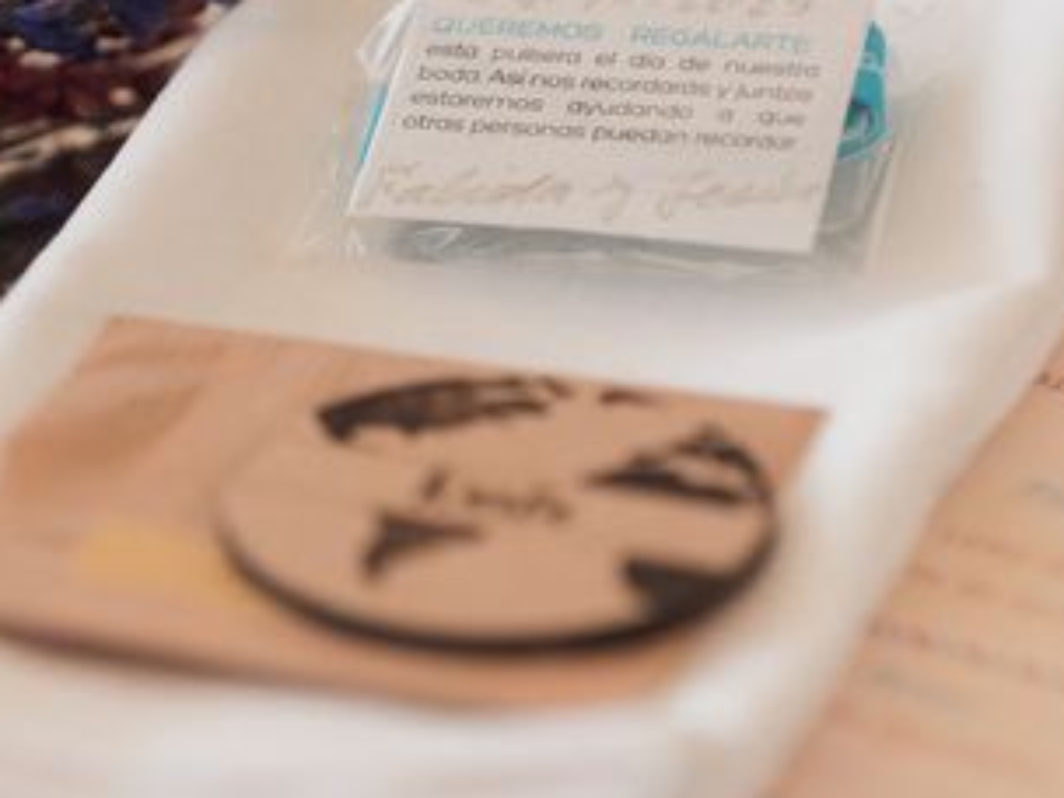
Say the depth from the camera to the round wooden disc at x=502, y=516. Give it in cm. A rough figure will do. Roughly 49 centimetres.
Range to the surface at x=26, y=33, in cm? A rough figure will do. The surface at x=26, y=33 sits about 60 centimetres away.
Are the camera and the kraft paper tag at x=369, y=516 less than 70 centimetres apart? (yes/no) Yes.
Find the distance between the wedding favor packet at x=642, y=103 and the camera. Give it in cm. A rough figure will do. About 56 centimetres.
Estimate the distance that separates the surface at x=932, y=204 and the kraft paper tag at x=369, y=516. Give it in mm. They're about 101 millimetres apart.
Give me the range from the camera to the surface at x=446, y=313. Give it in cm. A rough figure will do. Its depth is about 55 centimetres.
